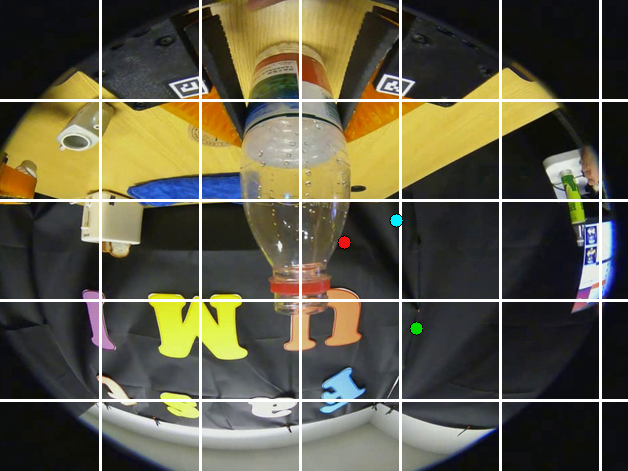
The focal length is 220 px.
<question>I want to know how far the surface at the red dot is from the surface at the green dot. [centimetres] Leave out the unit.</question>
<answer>52.6</answer>
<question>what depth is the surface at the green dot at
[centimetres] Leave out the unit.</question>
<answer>72.0</answer>
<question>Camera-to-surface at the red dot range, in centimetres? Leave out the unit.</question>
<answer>70.8</answer>
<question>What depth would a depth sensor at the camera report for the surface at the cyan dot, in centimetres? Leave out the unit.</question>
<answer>76.3</answer>
